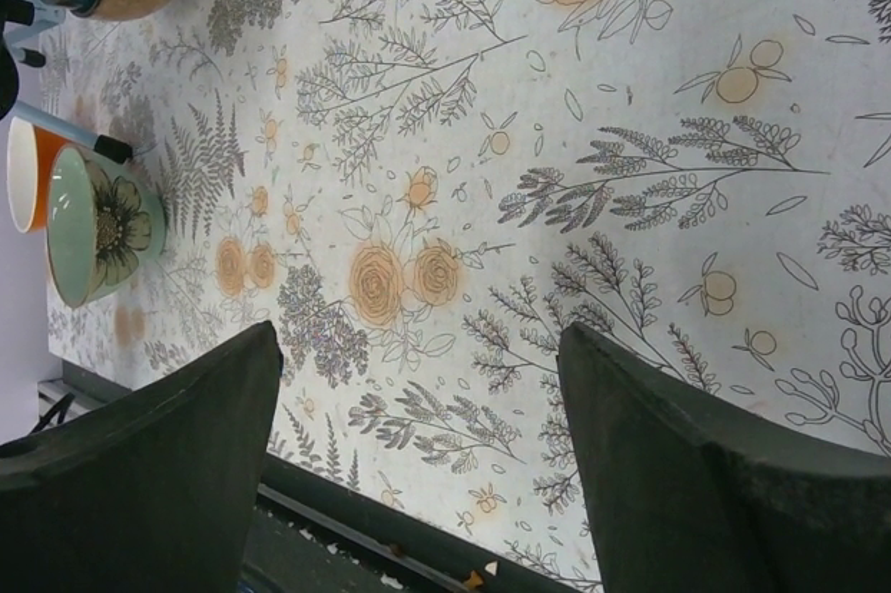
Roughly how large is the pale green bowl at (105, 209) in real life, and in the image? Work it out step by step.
Physical span ≈ 9.6 cm
Edge pixels: (106, 159), (106, 295)
Apparent span = 295 - 159 = 136 px
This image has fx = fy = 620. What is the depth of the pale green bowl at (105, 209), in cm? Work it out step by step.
Distance from the camera = focal length * physical span / apparent span = 620 * 9.6 / 136 = 43.8 cm
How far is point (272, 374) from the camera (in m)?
0.141
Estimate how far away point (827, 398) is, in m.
0.168
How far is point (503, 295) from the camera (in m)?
0.247
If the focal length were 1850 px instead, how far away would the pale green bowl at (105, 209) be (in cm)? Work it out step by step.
Distance from the camera = focal length * physical span / apparent span = 1850 * 9.6 / 136 = 130.6 cm
